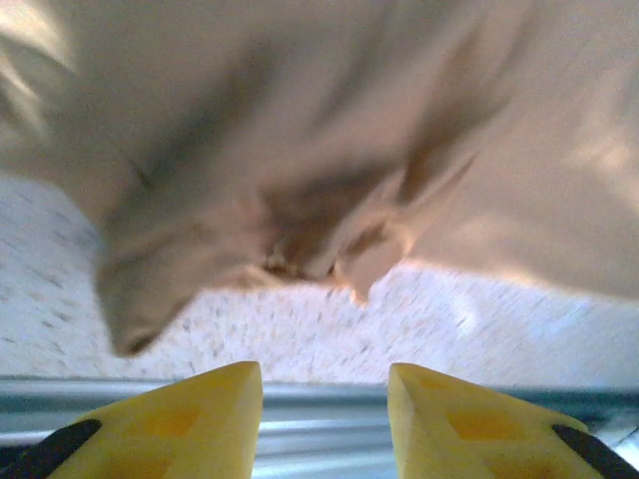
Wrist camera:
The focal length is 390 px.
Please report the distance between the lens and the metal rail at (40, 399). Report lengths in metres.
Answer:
Estimated at 0.164m.
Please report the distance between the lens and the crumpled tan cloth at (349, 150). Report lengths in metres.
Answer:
Estimated at 0.133m.
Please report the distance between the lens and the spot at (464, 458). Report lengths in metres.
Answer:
Estimated at 0.056m.
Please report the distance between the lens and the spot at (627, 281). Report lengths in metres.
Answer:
Estimated at 0.268m.
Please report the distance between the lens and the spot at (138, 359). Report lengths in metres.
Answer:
Estimated at 0.166m.
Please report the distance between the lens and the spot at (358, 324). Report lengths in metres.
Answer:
Estimated at 0.200m.
